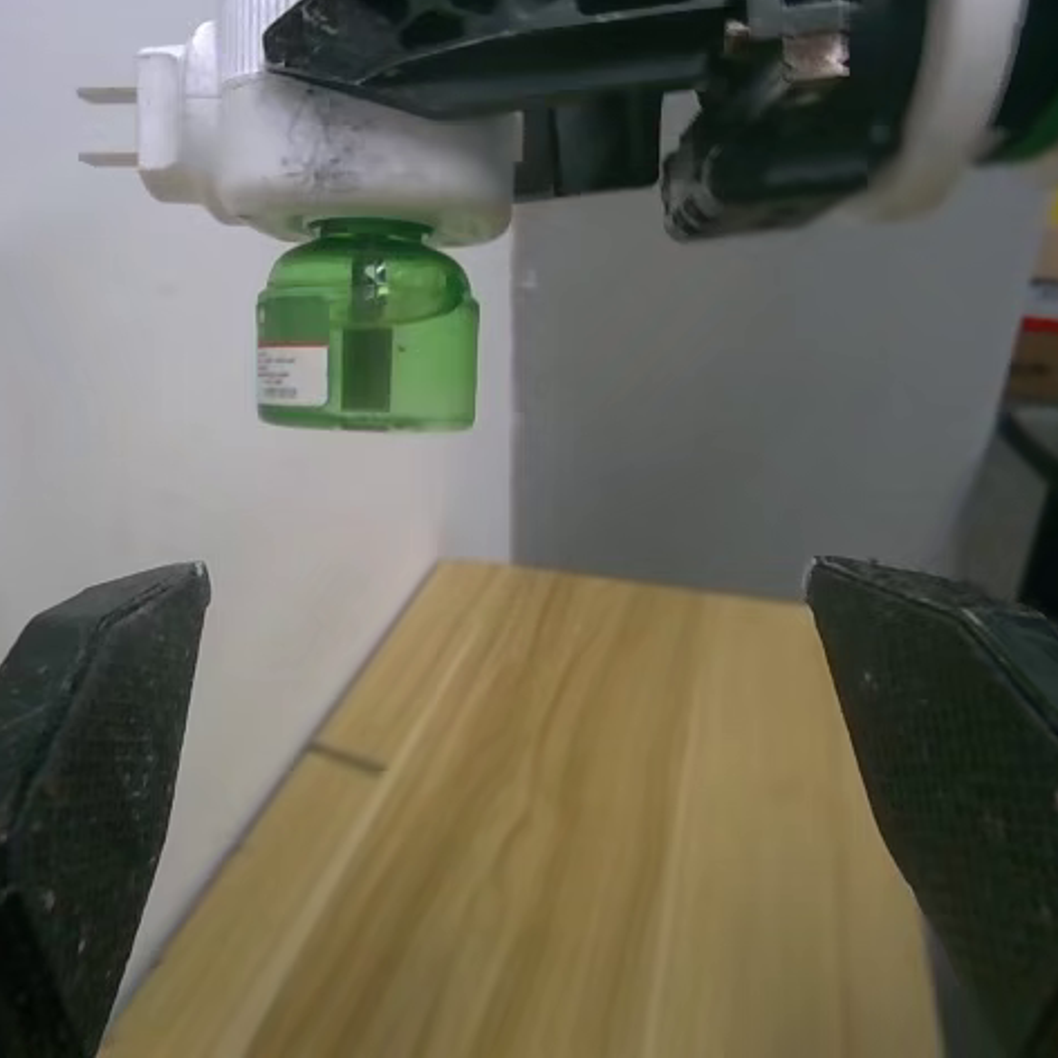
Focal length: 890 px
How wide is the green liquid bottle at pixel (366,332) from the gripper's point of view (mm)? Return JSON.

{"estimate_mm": 37}

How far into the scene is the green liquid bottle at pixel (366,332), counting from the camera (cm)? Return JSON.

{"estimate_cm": 14.0}

